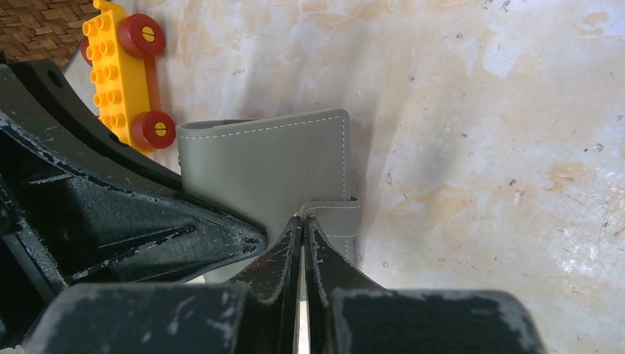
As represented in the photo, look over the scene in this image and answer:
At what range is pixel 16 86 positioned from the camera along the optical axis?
0.347ft

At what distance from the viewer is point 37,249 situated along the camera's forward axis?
0.111 metres

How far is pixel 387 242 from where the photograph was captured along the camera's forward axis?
16.8 centimetres

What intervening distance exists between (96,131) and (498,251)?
184 mm

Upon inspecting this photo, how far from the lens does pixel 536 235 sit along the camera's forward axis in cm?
13.6

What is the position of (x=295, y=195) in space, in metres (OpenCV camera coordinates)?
(-0.008, 0.008, 0.147)

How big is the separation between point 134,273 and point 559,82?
0.193 meters

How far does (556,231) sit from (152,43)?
25.6 centimetres

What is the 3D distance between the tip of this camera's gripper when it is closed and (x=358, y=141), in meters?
0.053

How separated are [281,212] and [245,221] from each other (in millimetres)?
17

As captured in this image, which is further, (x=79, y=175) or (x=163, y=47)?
(x=163, y=47)

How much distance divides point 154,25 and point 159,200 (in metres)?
0.153

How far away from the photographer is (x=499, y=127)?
0.449 ft

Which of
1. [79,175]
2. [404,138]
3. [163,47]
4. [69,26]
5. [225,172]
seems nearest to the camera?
[79,175]

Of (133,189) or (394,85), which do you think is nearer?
(133,189)

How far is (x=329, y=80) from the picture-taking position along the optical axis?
17.1 cm

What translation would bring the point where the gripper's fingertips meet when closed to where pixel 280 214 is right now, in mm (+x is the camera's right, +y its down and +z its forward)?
(-11, -4, 1)

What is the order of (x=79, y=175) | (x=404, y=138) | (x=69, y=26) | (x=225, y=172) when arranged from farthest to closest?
(x=69, y=26), (x=404, y=138), (x=225, y=172), (x=79, y=175)

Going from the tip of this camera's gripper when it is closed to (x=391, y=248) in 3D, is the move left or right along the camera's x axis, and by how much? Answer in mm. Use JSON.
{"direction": "right", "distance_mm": 45}

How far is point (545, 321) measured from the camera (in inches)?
5.45

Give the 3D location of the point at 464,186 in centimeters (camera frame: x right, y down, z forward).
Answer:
(7.0, 0.4, 14.6)

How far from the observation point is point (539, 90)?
5.05 inches

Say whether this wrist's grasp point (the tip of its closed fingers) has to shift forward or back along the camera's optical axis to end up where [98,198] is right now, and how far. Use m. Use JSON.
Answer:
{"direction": "back", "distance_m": 0.026}

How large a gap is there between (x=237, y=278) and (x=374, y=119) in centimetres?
11.1

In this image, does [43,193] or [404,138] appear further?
[404,138]

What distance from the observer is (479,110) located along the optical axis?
0.139 m

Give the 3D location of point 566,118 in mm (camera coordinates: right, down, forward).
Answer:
(101, -24, 125)
